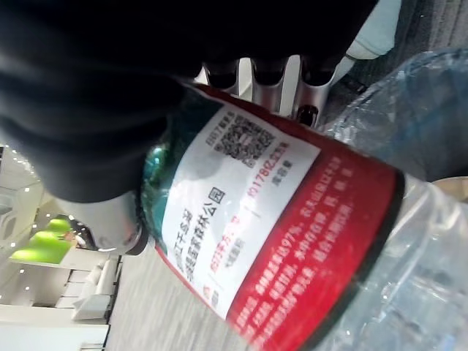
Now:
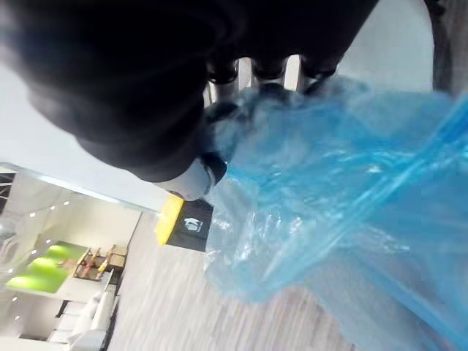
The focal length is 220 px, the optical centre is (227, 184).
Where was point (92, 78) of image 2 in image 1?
on the gripper
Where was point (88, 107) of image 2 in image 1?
on the gripper
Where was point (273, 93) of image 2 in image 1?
moved
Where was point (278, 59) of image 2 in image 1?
on the gripper
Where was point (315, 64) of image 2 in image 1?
on the gripper
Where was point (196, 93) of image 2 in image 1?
on the gripper
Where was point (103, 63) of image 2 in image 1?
on the gripper
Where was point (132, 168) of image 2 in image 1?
on the gripper
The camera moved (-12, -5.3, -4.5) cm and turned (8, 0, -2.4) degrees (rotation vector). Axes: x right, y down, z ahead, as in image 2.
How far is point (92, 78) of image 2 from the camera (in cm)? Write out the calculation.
Same point in image 1: it moves with the camera, so can't triangulate
Estimated depth ≈ 4.5 cm
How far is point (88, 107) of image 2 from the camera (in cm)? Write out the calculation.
Same point in image 1: it moves with the camera, so can't triangulate
Estimated depth ≈ 5.0 cm
